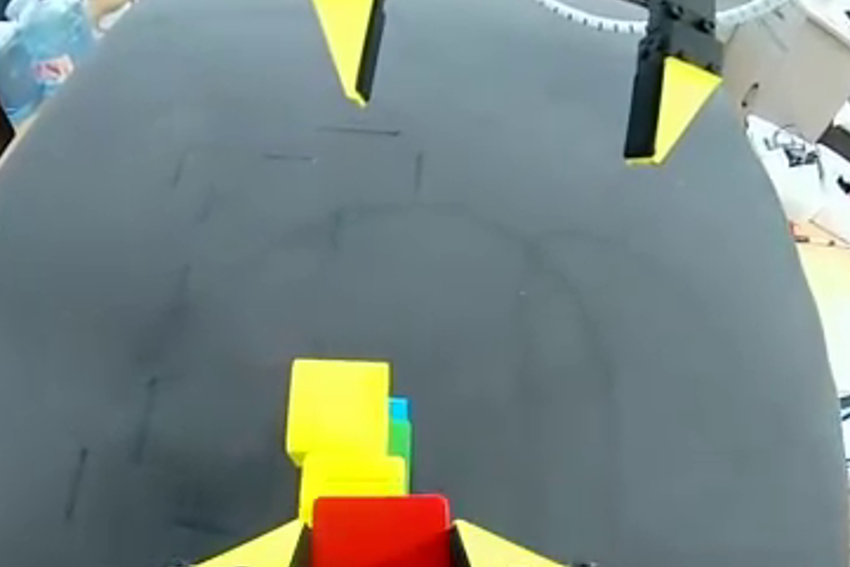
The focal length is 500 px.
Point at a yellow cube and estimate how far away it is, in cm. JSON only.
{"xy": [337, 398], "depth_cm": 15.2}
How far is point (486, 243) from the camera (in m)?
0.288
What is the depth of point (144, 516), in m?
0.211
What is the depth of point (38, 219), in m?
0.285
